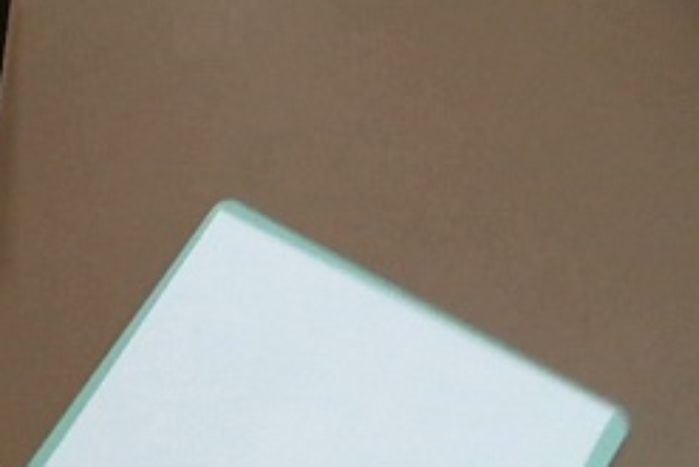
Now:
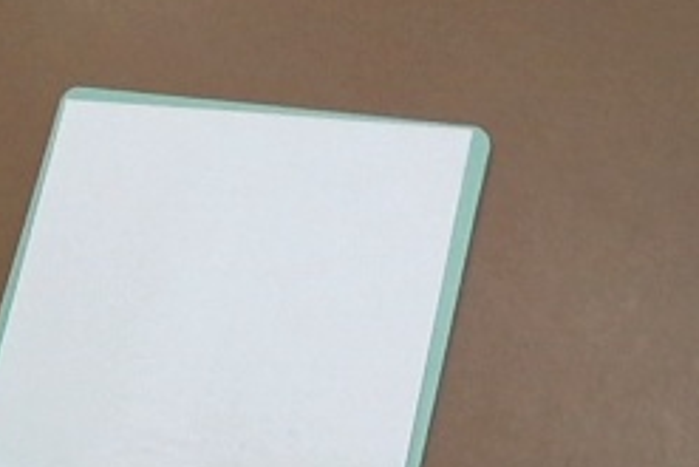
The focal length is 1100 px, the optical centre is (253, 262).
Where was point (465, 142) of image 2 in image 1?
[603, 419]
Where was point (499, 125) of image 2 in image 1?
[642, 417]
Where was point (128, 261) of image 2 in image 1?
[229, 395]
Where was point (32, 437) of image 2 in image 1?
out of view
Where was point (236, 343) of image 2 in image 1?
out of view
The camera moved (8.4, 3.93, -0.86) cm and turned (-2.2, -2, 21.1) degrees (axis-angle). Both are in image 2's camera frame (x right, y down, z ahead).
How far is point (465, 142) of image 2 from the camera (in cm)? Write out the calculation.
Match in image 1: (603, 419)
Lens distortion: small
Without the rotation = (603, 419) rotated by (2.2, 2, -21.1) degrees = (670, 234)
Disparity in x = 670 - 465 = 205 px
Pixels from centre = 670 - 253 = 417 px
Depth = (focal length * move right - pixels from centre * move ahead) / disparity = (1100 * 8.4 - 417 * (-0.86)) / 205 = (9240 - (-358.62)) / 205 = 9598.62 / 205 = 46.8 cm
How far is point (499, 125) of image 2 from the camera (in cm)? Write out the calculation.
Match in image 1: (642, 417)
Lens distortion: small
Without the rotation = (642, 417) rotated by (2.2, 2, -21.1) degrees = (707, 218)
Disparity in x = 707 - 499 = 208 px
Pixels from centre = 707 - 253 = 454 px
Depth = (focal length * move right - pixels from centre * move ahead) / disparity = (1100 * 8.4 - 454 * (-0.86)) / 208 = (9240 - (-390.44)) / 208 = 9630.44 / 208 = 46.3 cm
